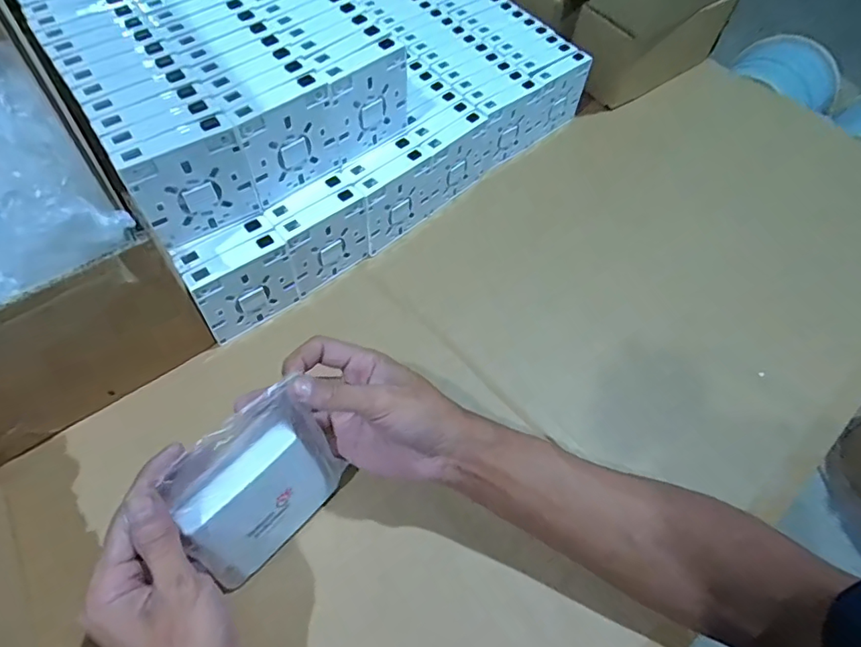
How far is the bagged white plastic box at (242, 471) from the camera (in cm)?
35.0
